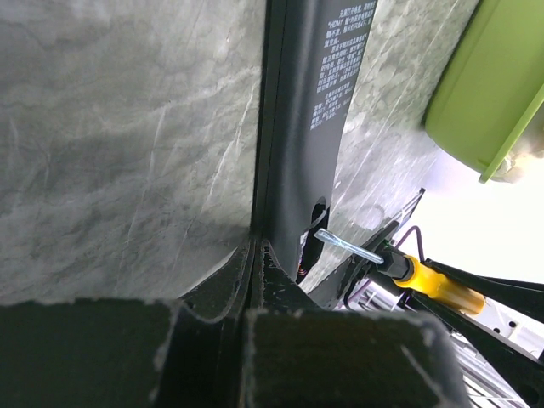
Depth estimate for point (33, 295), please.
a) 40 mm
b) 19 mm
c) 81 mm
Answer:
c
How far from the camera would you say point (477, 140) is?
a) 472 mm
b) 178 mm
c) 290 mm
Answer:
c
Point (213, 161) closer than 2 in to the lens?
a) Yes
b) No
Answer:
b
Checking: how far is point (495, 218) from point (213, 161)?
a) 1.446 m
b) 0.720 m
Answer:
b
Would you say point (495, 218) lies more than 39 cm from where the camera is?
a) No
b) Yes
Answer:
b
